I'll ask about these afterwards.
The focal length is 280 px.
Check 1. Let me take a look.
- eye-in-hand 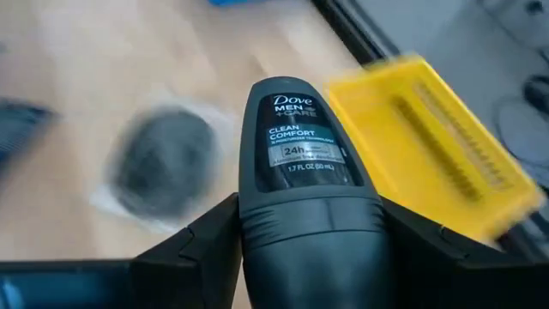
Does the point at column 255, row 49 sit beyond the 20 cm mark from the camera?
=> yes
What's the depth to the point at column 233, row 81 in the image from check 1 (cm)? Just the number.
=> 27.2
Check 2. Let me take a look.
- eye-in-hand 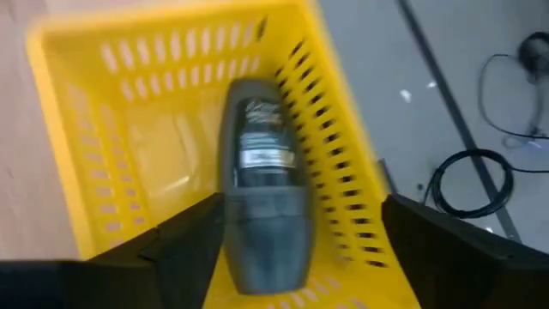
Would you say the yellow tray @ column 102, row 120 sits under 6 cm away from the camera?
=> no
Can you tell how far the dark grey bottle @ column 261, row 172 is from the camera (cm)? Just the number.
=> 11.9
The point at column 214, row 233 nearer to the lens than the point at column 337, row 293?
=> yes
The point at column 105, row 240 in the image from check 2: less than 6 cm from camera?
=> no
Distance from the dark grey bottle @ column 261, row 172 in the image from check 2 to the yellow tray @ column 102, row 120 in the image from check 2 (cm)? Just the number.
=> 7.2
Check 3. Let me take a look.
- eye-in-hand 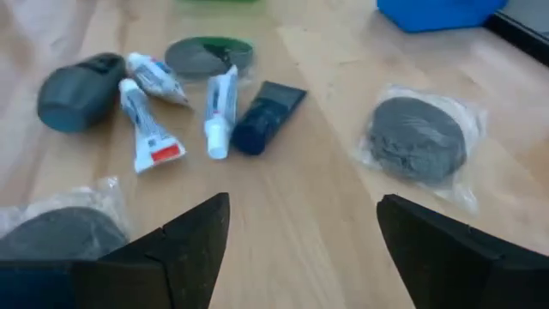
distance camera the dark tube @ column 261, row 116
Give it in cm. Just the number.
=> 22.1
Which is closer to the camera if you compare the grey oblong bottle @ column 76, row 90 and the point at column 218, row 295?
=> point at column 218, row 295
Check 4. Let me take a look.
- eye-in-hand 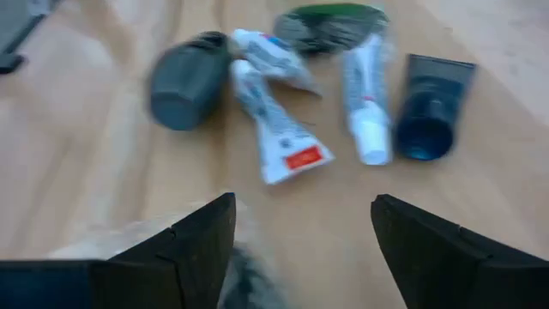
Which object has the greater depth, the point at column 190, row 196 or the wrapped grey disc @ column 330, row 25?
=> wrapped grey disc @ column 330, row 25
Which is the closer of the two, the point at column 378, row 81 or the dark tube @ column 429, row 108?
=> dark tube @ column 429, row 108
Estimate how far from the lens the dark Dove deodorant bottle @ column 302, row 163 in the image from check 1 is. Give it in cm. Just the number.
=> 8.4
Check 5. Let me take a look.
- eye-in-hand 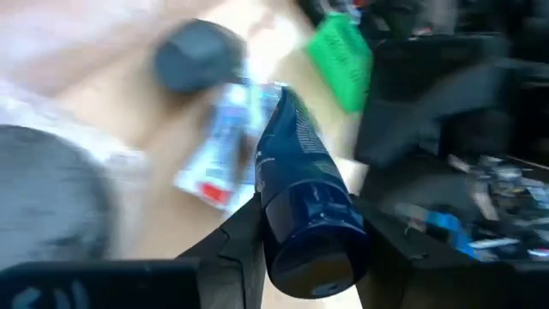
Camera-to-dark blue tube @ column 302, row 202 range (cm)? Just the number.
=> 7.5
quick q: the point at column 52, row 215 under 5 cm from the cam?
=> no
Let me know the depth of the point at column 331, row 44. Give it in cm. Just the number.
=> 39.5
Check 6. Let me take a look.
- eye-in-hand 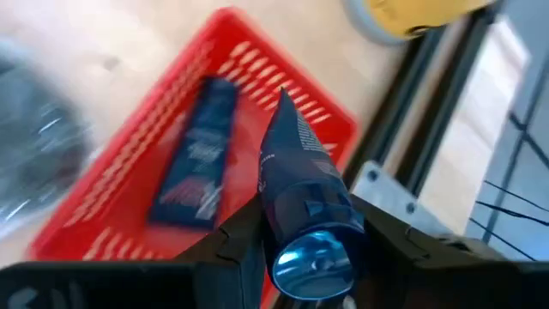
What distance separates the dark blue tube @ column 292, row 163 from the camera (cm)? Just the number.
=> 8.9
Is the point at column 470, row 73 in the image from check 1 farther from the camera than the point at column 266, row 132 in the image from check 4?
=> yes
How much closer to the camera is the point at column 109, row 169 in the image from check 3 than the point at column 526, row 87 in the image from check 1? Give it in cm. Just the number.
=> 106.2
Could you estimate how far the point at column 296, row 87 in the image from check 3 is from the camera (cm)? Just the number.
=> 28.4
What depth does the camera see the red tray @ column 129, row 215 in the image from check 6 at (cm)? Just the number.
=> 18.0
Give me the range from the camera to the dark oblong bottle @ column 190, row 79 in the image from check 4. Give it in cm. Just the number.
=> 16.3
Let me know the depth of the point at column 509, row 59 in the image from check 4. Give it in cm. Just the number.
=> 19.2
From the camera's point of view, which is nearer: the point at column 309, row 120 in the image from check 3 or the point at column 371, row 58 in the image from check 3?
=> point at column 309, row 120 in the image from check 3
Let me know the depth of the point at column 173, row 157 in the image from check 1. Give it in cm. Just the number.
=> 21.7
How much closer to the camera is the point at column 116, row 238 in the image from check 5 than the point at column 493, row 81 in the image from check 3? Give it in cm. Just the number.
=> 17.3
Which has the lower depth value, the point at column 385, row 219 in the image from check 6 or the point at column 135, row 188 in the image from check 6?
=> point at column 385, row 219 in the image from check 6
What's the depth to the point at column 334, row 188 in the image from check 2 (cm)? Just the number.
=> 13.4
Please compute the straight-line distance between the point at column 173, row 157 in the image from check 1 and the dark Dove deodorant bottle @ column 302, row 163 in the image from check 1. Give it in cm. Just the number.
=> 15.9
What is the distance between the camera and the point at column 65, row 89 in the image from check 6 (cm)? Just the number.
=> 16.8
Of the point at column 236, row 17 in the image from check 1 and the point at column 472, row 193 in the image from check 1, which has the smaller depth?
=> point at column 472, row 193 in the image from check 1
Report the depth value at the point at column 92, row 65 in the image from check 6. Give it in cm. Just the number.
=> 17.4
